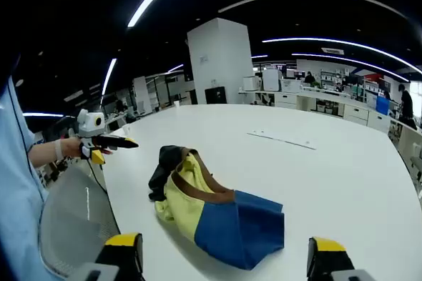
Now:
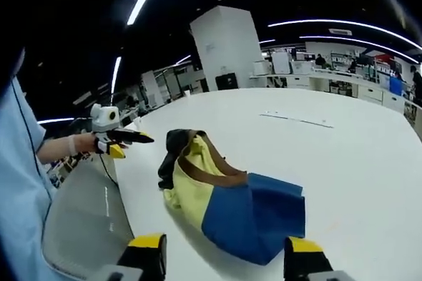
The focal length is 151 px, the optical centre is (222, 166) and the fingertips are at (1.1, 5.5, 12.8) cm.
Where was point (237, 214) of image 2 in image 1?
[226, 228]
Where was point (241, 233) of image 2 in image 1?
[229, 245]
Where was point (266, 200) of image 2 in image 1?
[251, 216]
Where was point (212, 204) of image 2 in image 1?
[203, 218]
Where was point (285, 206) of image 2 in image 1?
[267, 222]
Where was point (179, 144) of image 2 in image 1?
[172, 160]
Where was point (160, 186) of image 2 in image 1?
[151, 197]
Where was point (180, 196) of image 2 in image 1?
[173, 209]
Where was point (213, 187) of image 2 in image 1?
[204, 203]
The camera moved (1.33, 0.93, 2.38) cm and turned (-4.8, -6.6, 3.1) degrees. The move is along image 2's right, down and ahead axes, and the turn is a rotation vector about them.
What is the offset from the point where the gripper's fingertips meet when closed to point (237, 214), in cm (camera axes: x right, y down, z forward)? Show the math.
Same point in image 1: (226, 228)
Lens distortion: small
Corrected for the turn = (226, 228) rotated by (4.8, 6.6, -3.1) degrees = (246, 213)
Shift in x = 246 - 237 = 9 px, too small to triangulate
Depth by eye ≈ 16.3 cm
Right of the camera = (x - centre x) × depth / focal length = (237 - 222) × 16.3 / 151 = 1.6 cm
Down from the camera = (y - centre y) × depth / focal length = (214 - 166) × 16.3 / 151 = 5.2 cm
From the fingertips = (right, down, depth) - fingertips = (1.6, 5.2, 16.3) - (1.1, 5.5, 12.8) = (0.5, -0.3, 3.5) cm
Between the fingers? no
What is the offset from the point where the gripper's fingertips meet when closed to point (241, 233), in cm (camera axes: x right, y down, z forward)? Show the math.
Same point in image 1: (229, 245)
Lens distortion: small
Corrected for the turn = (229, 245) rotated by (4.8, 6.6, -3.1) degrees = (250, 230)
Shift in x = 250 - 241 = 9 px, too small to triangulate
Depth by eye ≈ 14.5 cm
Right of the camera ≈ 1.9 cm
Down from the camera ≈ 6.9 cm
From the fingertips = (right, down, depth) - fingertips = (1.9, 6.9, 14.5) - (1.1, 5.5, 12.8) = (0.8, 1.4, 1.7) cm
Between the fingers? no
